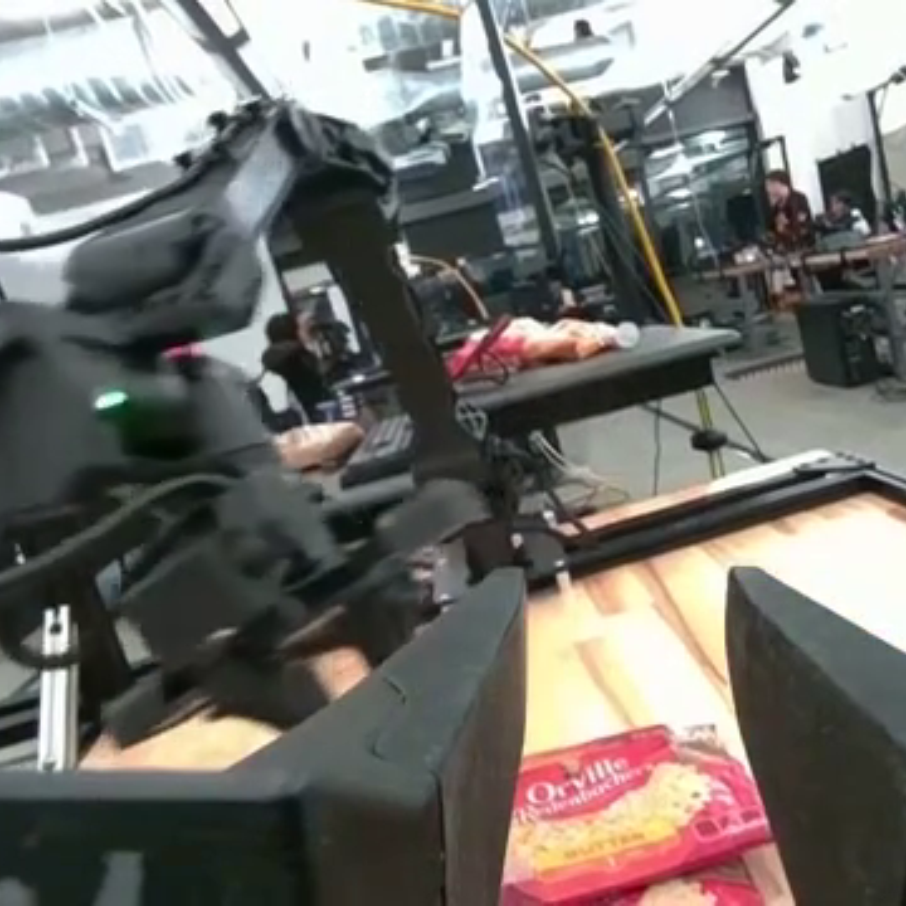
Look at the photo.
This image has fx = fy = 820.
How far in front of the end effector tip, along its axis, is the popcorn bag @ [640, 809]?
201 millimetres
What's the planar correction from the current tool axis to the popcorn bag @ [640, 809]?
25 millimetres right / 231 millimetres down
